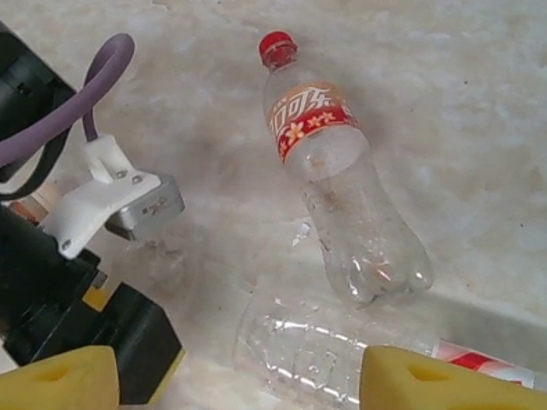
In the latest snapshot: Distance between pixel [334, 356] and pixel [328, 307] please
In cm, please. 3.6 centimetres.
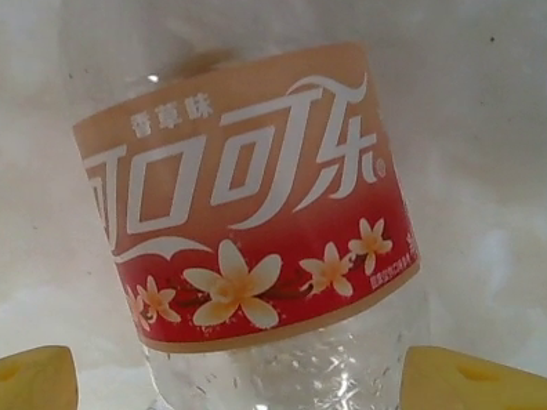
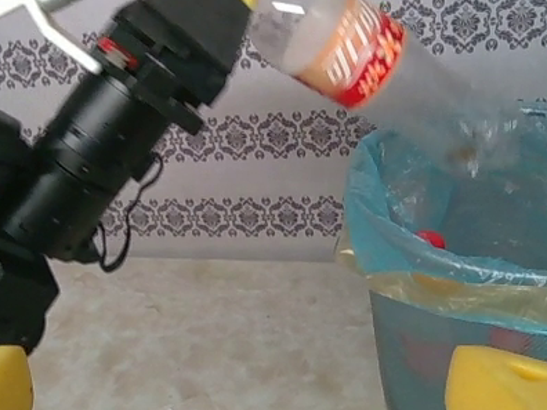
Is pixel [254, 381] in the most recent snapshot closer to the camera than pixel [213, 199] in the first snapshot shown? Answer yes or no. No.
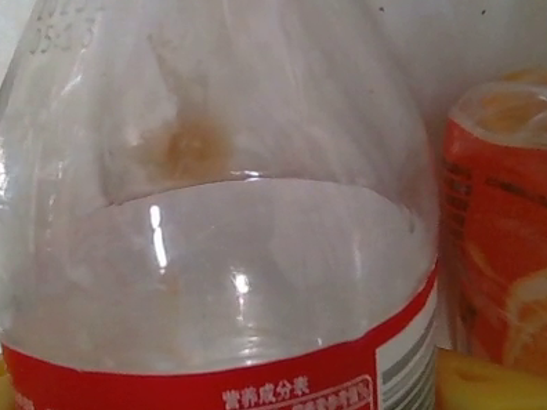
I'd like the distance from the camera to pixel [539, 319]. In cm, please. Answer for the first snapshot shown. 35.2 centimetres.
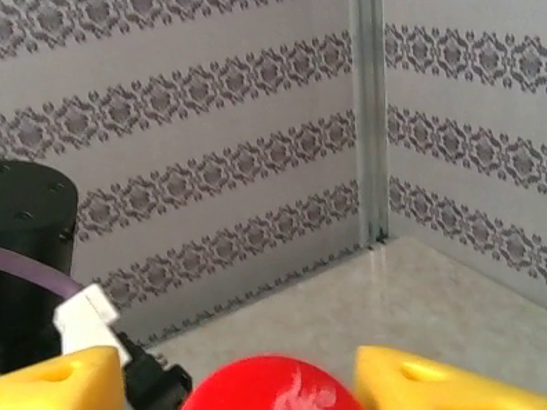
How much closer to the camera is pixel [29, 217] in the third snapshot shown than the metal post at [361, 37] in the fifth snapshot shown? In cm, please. 59.6 centimetres.
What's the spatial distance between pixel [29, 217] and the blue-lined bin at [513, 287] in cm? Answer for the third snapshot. 28.8 centimetres.
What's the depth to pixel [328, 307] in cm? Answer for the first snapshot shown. 37.9 centimetres.
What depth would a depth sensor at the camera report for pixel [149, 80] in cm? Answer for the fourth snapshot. 9.5 centimetres.
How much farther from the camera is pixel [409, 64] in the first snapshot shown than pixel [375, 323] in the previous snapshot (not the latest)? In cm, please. 40.2 centimetres.
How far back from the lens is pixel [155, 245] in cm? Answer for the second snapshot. 8.9 centimetres.
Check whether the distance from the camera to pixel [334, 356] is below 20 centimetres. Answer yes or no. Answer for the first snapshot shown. No.
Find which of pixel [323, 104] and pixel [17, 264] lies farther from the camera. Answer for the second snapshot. Pixel [17, 264].
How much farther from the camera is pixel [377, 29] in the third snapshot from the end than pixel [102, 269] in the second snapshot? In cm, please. 15.8 centimetres.
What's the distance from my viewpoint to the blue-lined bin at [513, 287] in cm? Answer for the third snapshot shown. 34.7 centimetres.
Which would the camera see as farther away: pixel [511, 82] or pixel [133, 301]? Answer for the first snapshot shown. Pixel [511, 82].
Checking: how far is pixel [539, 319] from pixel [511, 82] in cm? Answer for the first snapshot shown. 19.1 centimetres.
